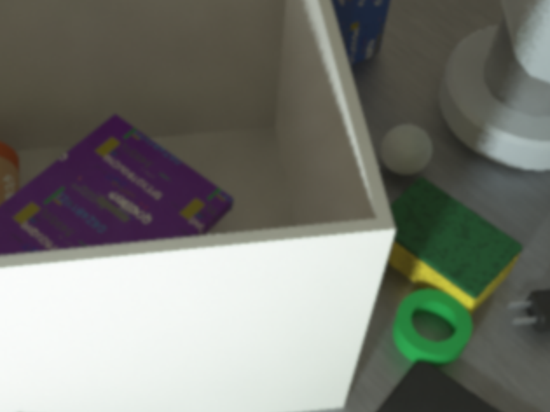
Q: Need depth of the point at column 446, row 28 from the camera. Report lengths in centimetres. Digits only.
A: 84.5
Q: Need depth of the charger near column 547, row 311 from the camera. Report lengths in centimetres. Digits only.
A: 65.1
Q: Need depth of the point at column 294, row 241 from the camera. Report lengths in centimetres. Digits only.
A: 44.0
